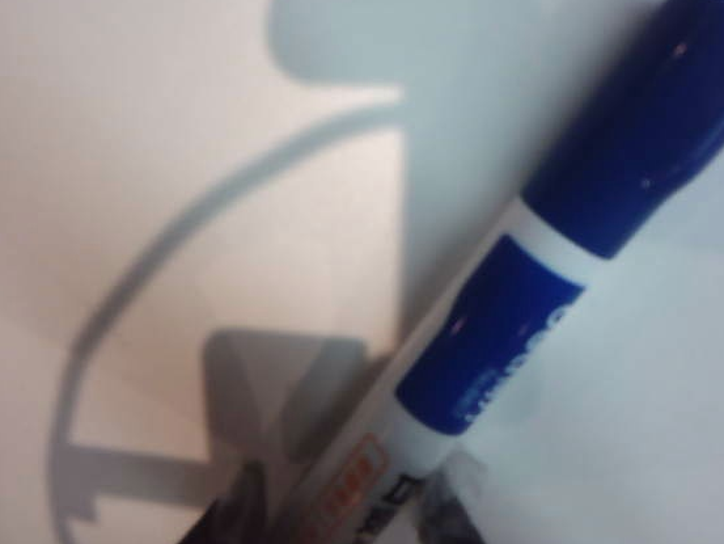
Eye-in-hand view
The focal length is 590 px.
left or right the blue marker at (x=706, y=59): right
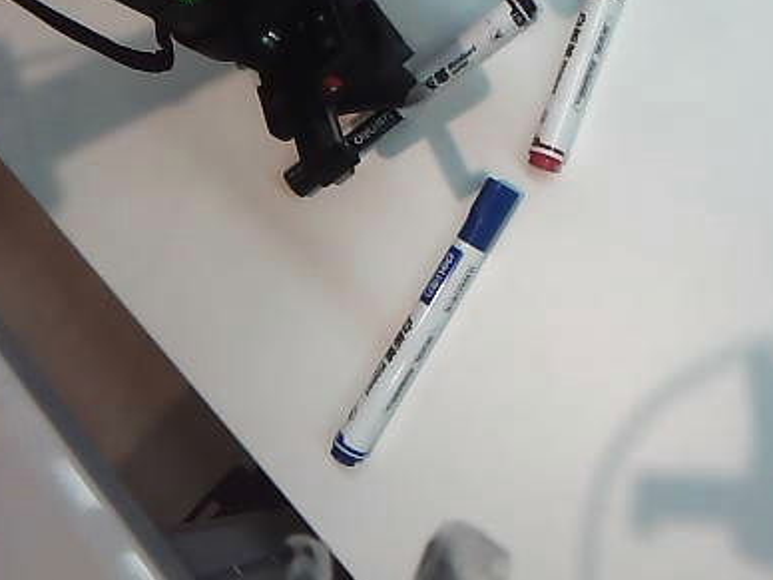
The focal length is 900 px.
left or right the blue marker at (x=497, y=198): right
